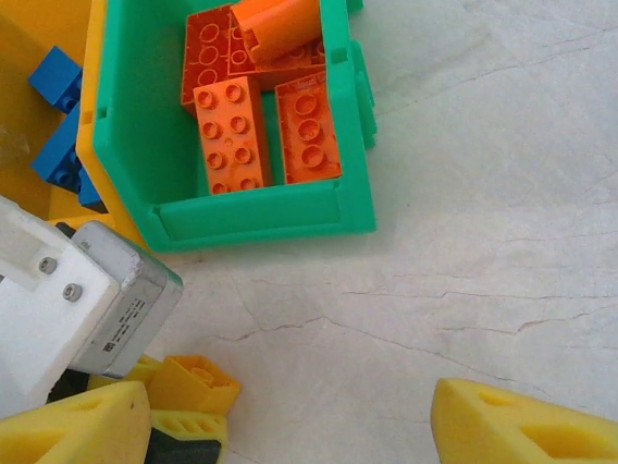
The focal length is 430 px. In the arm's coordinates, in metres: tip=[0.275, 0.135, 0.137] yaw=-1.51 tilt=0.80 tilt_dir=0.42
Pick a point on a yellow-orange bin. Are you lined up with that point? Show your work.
Yellow-orange bin: pixel (4, 44)
Going straight down, the gripper lands at: (375, 379)
Error right in the picture: about -0.219 m
Error up in the picture: about 0.213 m
Picture right, in the arm's axes = (cos(yaw), sin(yaw)) = (cos(-1.51), sin(-1.51)) = (0.061, -0.998)
Picture up, in the arm's axes = (-sin(yaw), cos(yaw)) = (0.998, 0.061)
Move = error right * picture right + error up * picture up = -0.219 * (0.061, -0.998) + 0.213 * (0.998, 0.061) = (0.199, 0.232) m
Target = tip + move = (0.275, 0.135) + (0.199, 0.232) = (0.474, 0.367) m
Distance to move = sqrt(0.199^2 + 0.232^2) = 0.306 m
Lined up (within 0.02 m)? 0.306 >= 0.02, so no
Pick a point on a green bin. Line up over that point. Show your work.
Green bin: pixel (255, 223)
Going straight down, the gripper lands at: (375, 379)
Error right in the picture: about -0.048 m
Error up in the picture: about 0.073 m
Picture right, in the arm's axes = (cos(yaw), sin(yaw)) = (cos(-1.51), sin(-1.51)) = (0.061, -0.998)
Picture up, in the arm's axes = (-sin(yaw), cos(yaw)) = (0.998, 0.061)
Move = error right * picture right + error up * picture up = -0.048 * (0.061, -0.998) + 0.073 * (0.998, 0.061) = (0.070, 0.052) m
Target = tip + move = (0.275, 0.135) + (0.070, 0.052) = (0.345, 0.187) m
Distance to move = sqrt(0.070^2 + 0.052^2) = 0.087 m
Already lined up (within 0.02 m)? 0.087 >= 0.02, so no
